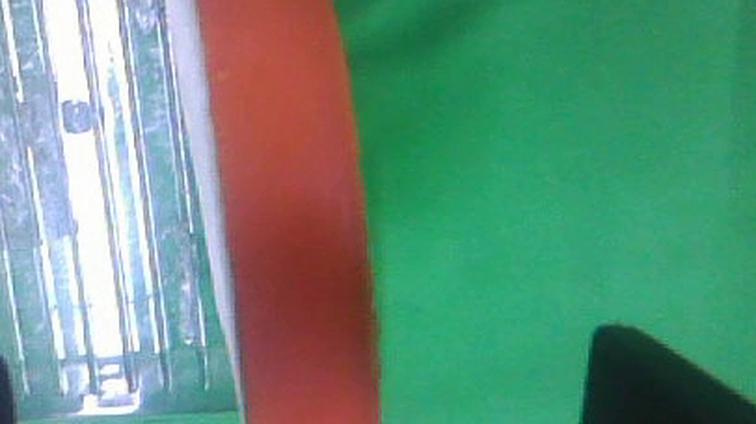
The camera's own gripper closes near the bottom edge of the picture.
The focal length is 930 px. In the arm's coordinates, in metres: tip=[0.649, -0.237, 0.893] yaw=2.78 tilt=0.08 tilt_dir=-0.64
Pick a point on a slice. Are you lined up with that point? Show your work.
Slice: at (254, 32)
Spot straight below the gripper: (286, 366)
Error right in the picture ≈ -0.006 m
Error up in the picture ≈ 0.044 m
Picture right, in the arm's axes = (cos(yaw), sin(yaw)) = (cos(2.78), sin(2.78)) = (-0.935, 0.354)
Picture up, in the arm's axes = (-sin(yaw), cos(yaw)) = (-0.354, -0.935)
Move = error right × picture right + error up × picture up = -0.006 × (-0.935, 0.354) + 0.044 × (-0.354, -0.935) = (-0.010, -0.043) m
New position = tip + move = (0.649, -0.237) + (-0.010, -0.043) = (0.639, -0.280) m
Distance to move = √((-0.010)² + (-0.043)²) = 0.044 m
Lined up (within 0.02 m)? 0.044 ≥ 0.02, so no
